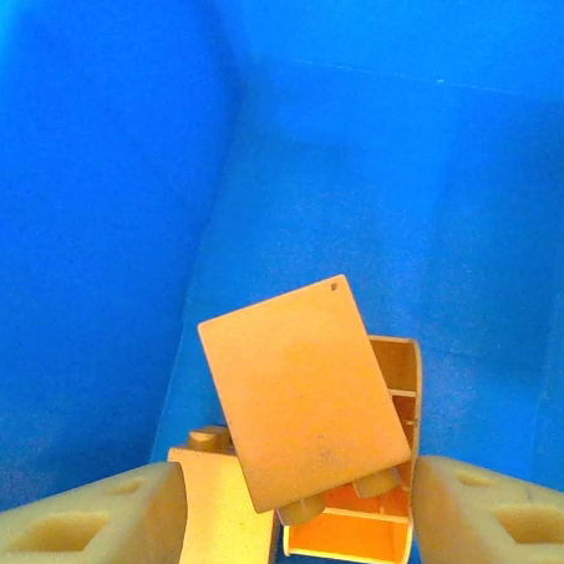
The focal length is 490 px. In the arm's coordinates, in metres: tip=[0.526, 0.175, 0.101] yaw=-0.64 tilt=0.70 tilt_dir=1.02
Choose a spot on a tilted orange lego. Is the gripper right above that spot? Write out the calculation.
Tilted orange lego: at (299, 387)
Where the gripper would land: (299, 483)
Error right in the picture ≈ 0.001 m
Error up in the picture ≈ 0.018 m
Picture right, in the arm's axes = (cos(yaw), sin(yaw)) = (cos(-0.64), sin(-0.64)) = (0.802, -0.597)
Picture up, in the arm's axes = (-sin(yaw), cos(yaw)) = (0.597, 0.802)
Move = error right · picture right + error up · picture up = 0.001 · (0.802, -0.597) + 0.018 · (0.597, 0.802) = (0.012, 0.014) m
New position = tip + move = (0.526, 0.175) + (0.012, 0.014) = (0.538, 0.189) m
Length of the move = √(0.012² + 0.014²) = 0.018 m
Lined up (within 0.02 m)? 0.018 < 0.02, so yes
